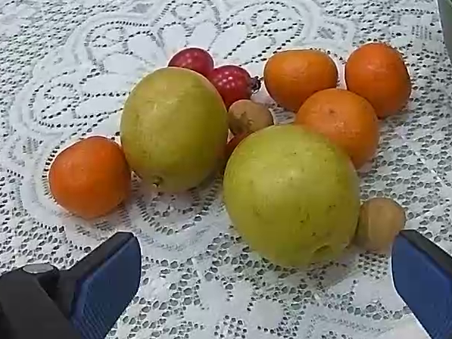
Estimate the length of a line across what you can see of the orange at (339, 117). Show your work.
True span ≈ 4.6 cm
Edges: (310, 96), (377, 145)
Span in pixels = √((377 - 310)² + (145 - 96)²) = 83 px
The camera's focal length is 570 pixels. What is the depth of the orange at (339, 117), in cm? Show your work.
Depth = focal length × true span / span in pixels = 570 × 4.6 / 83 = 31.6 cm
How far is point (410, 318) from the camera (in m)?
0.25
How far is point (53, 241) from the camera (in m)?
0.30
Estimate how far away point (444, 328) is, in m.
0.11
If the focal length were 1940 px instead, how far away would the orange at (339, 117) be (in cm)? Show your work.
Depth = focal length × true span / span in pixels = 1940 × 4.6 / 83 = 107.5 cm
